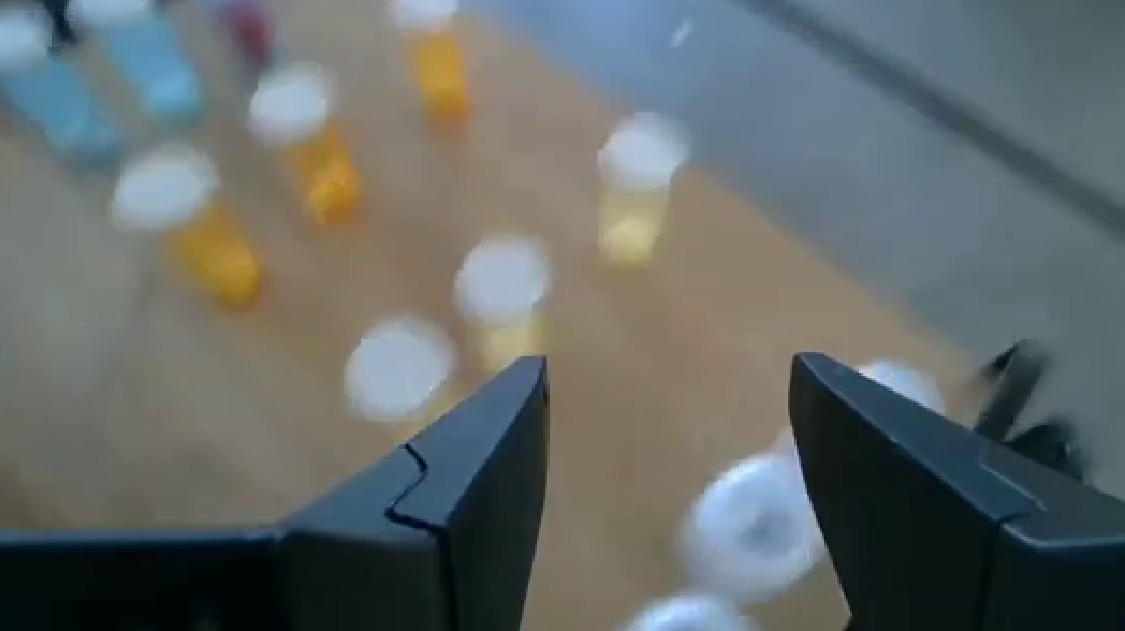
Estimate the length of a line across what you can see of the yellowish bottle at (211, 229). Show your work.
Actual size ≈ 5.8 cm
Opposite edges: (127, 164), (261, 267)
Apparent size = √((261 − 127)² + (267 − 164)²) = 169 px
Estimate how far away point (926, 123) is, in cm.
167.6
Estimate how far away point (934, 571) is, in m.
0.068
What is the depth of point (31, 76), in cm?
24.8
